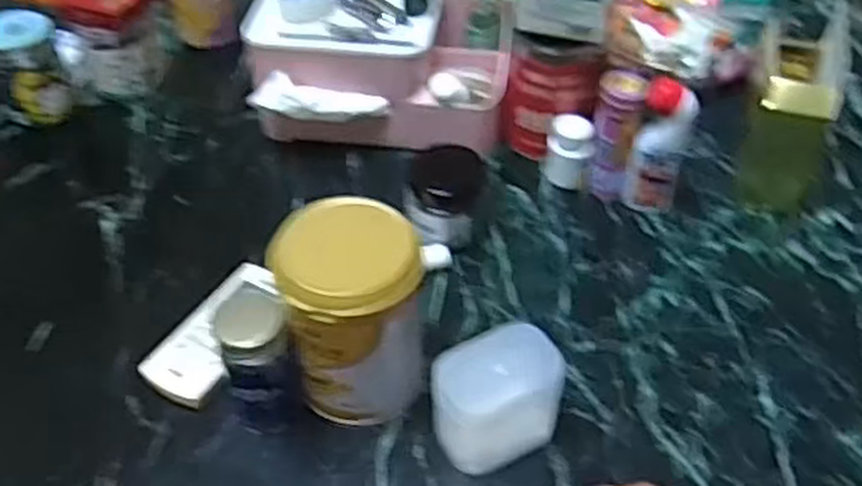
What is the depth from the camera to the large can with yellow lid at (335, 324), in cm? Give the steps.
Opposite edges: (321, 199), (389, 421)
Actual size across the view ~ 16.7 cm
Apparent size = sqrt((389 - 321)**2 + (421 - 199)**2) = 232 px
Focal length ~ 830 px
Distance from the camera = focal length * actual size / apparent size = 830 * 16.7 / 232 = 59.7 cm
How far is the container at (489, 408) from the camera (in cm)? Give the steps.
Opposite edges: (496, 325), (495, 470)
Actual size across the view ~ 10.2 cm
Apparent size = sqrt((496 - 495)**2 + (470 - 325)**2) = 145 px
Distance from the camera = focal length * actual size / apparent size = 830 * 10.2 / 145 = 58.4 cm
